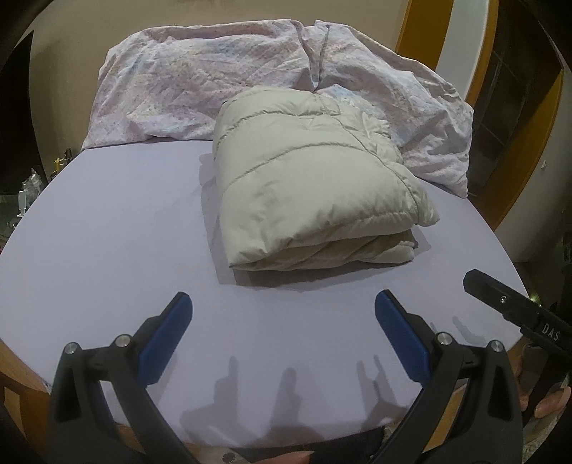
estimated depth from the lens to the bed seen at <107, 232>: 0.213 metres.
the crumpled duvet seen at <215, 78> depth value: 0.366 metres.
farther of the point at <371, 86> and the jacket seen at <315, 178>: The point at <371, 86>.
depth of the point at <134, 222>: 0.236 metres.
